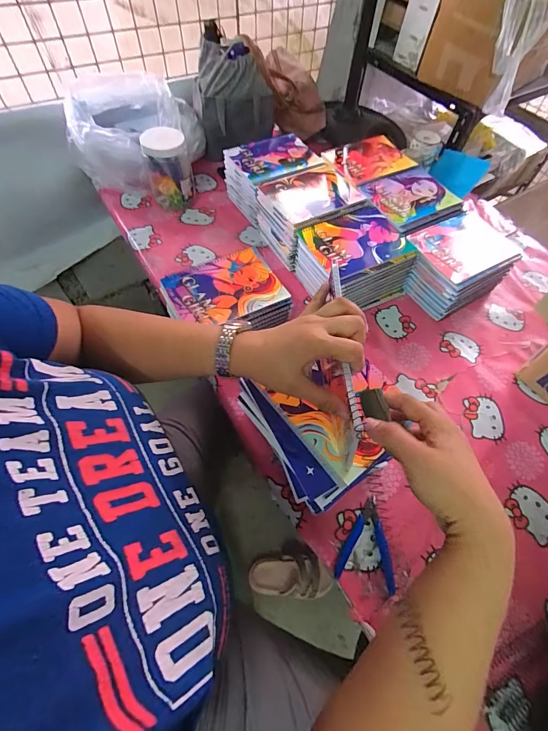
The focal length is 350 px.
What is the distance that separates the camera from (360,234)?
68.7 centimetres

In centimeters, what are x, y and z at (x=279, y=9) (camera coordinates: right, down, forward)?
(2.1, -101.3, 93.8)

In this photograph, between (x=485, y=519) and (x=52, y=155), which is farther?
(x=52, y=155)

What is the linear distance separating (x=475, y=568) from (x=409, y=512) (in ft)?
1.069

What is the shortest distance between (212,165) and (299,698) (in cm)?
109.9

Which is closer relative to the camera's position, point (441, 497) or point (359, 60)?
point (441, 497)

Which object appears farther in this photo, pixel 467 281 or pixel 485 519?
pixel 467 281

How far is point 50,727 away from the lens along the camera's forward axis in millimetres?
160

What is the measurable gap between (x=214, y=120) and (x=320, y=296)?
745mm

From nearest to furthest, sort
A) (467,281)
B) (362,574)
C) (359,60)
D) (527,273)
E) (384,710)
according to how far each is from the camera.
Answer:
1. (384,710)
2. (362,574)
3. (467,281)
4. (527,273)
5. (359,60)

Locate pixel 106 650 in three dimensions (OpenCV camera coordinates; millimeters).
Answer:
(-86, 148, 199)

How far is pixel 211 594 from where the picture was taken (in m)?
0.268

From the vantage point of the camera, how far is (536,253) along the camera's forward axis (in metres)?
0.832

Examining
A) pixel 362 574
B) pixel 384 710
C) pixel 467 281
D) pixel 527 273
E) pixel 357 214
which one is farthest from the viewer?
pixel 527 273

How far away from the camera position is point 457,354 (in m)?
0.678

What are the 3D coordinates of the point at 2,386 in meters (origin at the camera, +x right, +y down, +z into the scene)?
(-0.175, 0.012, 0.242)

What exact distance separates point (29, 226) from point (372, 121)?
1.017 m

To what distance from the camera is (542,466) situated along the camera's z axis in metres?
0.578

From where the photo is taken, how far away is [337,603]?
1049 millimetres

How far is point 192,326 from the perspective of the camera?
389 mm

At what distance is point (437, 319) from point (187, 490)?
634mm

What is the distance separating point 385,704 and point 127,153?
97.9 cm

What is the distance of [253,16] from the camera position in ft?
3.033
